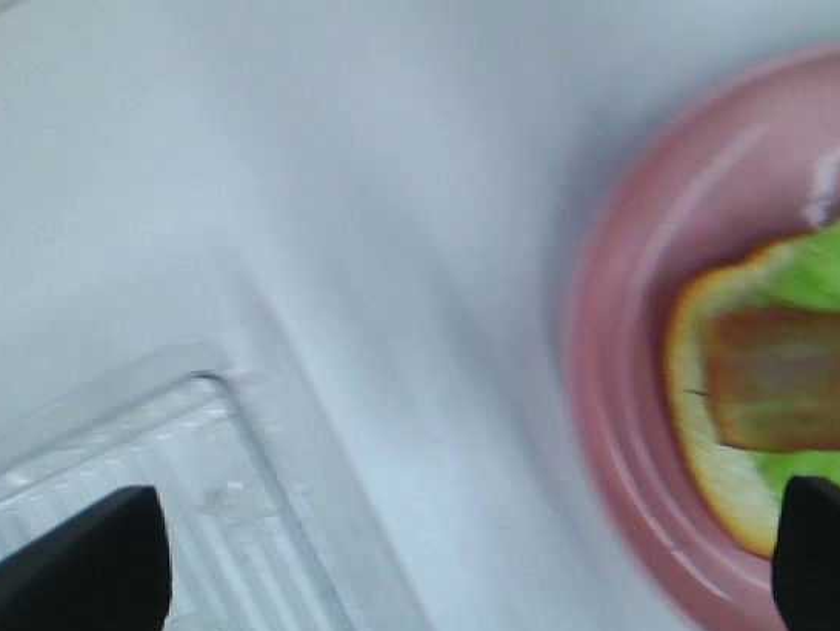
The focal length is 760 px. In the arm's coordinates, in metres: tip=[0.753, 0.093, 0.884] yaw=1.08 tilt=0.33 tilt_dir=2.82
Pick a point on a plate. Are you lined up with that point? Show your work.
Plate: at (831, 130)
Spot straight below the gripper: (486, 409)
Offset right in the image ≈ 0.112 m
Offset up in the image ≈ 0.097 m
Image right, in the arm's axes = (cos(yaw), sin(yaw)) = (cos(1.08), sin(1.08)) = (0.471, 0.882)
Image up, in the arm's axes = (-sin(yaw), cos(yaw)) = (-0.882, 0.471)
Move = offset right * image right + offset up * image up = 0.112 * (0.471, 0.882) + 0.097 * (-0.882, 0.471) = (-0.033, 0.144) m
Target = tip + move = (0.753, 0.093) + (-0.033, 0.144) = (0.720, 0.237) m
Length of the move = sqrt((-0.033)^2 + 0.144^2) = 0.148 m
Lined up (within 0.02 m)? 0.148 >= 0.02, so no
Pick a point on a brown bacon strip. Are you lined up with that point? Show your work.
Brown bacon strip: at (797, 377)
Spot straight below the gripper: (486, 409)
Offset right in the image ≈ 0.095 m
Offset up in the image ≈ 0.017 m
Image right, in the arm's axes = (cos(yaw), sin(yaw)) = (cos(1.08), sin(1.08)) = (0.471, 0.882)
Image up, in the arm's axes = (-sin(yaw), cos(yaw)) = (-0.882, 0.471)
Move = offset right * image right + offset up * image up = 0.095 * (0.471, 0.882) + 0.017 * (-0.882, 0.471) = (0.030, 0.092) m
Target = tip + move = (0.753, 0.093) + (0.030, 0.092) = (0.783, 0.185) m
Length of the move = sqrt(0.030^2 + 0.092^2) = 0.097 m
Lined up (within 0.02 m)? 0.097 >= 0.02, so no
